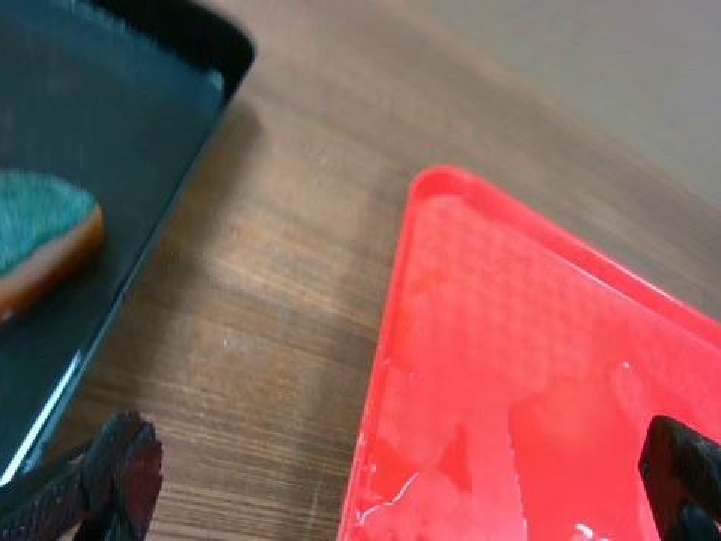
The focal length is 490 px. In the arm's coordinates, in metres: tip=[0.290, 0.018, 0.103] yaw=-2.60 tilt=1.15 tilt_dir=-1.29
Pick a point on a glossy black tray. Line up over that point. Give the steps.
Glossy black tray: pixel (84, 87)
Where the gripper would land: (242, 524)
Error right in the picture ≈ -0.113 m
Error up in the picture ≈ 0.179 m
Picture right, in the arm's axes = (cos(yaw), sin(yaw)) = (cos(-2.60), sin(-2.60)) = (-0.857, -0.516)
Picture up, in the arm's axes = (-sin(yaw), cos(yaw)) = (0.516, -0.857)
Move = error right * picture right + error up * picture up = -0.113 * (-0.857, -0.516) + 0.179 * (0.516, -0.857) = (0.189, -0.095) m
New position = tip + move = (0.290, 0.018) + (0.189, -0.095) = (0.479, -0.077) m
Length of the move = sqrt(0.189^2 + (-0.095)^2) = 0.212 m
Lined up before the move (within 0.02 m)? 0.212 >= 0.02, so no
